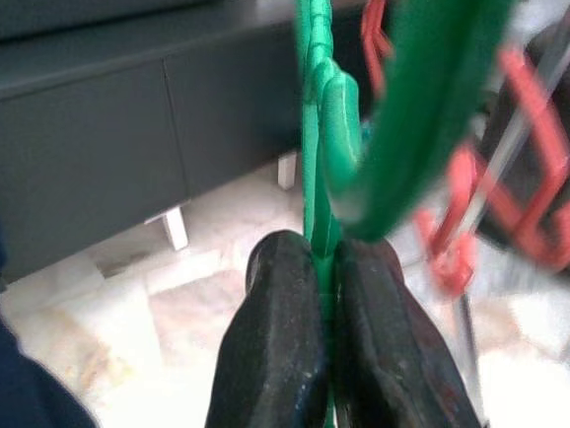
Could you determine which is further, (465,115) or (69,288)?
(69,288)

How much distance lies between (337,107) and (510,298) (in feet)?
3.57

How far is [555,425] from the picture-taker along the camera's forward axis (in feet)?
2.56

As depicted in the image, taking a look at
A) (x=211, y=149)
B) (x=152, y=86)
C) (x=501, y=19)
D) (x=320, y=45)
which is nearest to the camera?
(x=501, y=19)

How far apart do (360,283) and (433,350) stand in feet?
0.05

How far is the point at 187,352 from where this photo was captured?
2.819 ft

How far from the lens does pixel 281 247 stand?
0.262 feet

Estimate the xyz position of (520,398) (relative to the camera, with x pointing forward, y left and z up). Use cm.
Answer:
(81.3, -48.5, -38.2)

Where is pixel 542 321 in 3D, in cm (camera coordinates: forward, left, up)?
(94.6, -61.8, -25.6)

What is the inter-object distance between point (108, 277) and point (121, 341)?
0.18m

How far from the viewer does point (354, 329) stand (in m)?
0.06

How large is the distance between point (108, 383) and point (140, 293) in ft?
0.69

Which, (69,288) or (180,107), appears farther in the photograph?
(69,288)

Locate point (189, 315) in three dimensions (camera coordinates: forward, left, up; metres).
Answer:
(0.919, 0.217, -0.232)

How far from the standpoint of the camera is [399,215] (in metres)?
0.06

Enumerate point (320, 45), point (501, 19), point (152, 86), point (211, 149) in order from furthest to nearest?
1. point (211, 149)
2. point (152, 86)
3. point (320, 45)
4. point (501, 19)

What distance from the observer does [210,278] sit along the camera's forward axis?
0.99m

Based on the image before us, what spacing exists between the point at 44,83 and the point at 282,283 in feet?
2.15

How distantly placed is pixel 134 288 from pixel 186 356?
0.732 feet

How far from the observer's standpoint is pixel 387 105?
5.6 cm

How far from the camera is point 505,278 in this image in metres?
1.03

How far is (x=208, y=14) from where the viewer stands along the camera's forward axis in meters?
0.80
